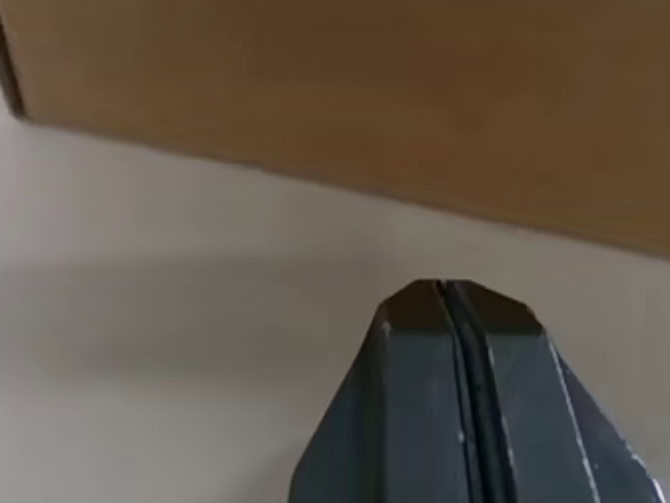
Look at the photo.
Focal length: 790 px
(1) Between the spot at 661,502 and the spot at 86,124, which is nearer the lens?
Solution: the spot at 661,502
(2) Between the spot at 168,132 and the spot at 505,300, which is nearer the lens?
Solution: the spot at 505,300
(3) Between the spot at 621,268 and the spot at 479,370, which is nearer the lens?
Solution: the spot at 479,370
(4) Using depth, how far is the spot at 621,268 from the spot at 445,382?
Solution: 9 centimetres
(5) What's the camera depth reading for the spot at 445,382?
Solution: 7 centimetres
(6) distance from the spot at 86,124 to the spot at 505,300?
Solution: 9 centimetres
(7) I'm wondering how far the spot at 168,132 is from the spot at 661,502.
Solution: 11 centimetres
